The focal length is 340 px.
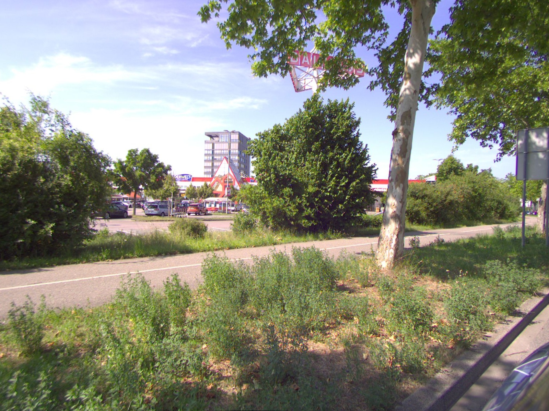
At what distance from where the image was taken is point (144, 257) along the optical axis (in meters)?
8.67

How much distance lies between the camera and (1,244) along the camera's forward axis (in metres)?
7.40

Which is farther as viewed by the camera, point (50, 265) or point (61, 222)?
point (61, 222)

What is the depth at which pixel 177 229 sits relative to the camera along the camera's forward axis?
1190cm

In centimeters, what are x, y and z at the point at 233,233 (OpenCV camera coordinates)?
(-167, 109, 1386)

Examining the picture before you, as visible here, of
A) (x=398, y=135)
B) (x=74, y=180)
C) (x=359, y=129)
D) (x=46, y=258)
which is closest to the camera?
(x=398, y=135)

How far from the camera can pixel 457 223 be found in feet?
90.5

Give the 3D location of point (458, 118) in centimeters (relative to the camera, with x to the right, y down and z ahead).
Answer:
(936, -432, 1809)

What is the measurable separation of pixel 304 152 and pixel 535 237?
996 centimetres

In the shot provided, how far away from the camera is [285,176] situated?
15372mm

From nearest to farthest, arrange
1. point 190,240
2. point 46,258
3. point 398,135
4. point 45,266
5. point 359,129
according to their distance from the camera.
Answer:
point 398,135, point 45,266, point 46,258, point 190,240, point 359,129

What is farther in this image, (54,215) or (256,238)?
(256,238)

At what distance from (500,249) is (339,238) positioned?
5680 millimetres

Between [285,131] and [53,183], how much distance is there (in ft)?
38.6

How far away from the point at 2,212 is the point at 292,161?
1058cm

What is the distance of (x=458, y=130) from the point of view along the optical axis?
705 inches

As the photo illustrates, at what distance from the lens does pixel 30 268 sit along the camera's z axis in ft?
23.2

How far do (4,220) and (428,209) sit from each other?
919 inches

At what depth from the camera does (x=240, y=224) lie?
532 inches

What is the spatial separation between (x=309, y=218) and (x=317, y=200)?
0.89m

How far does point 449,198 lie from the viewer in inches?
1074

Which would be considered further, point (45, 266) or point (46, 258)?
point (46, 258)

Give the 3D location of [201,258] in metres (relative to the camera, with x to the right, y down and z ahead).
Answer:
(-1.90, 1.33, 8.81)
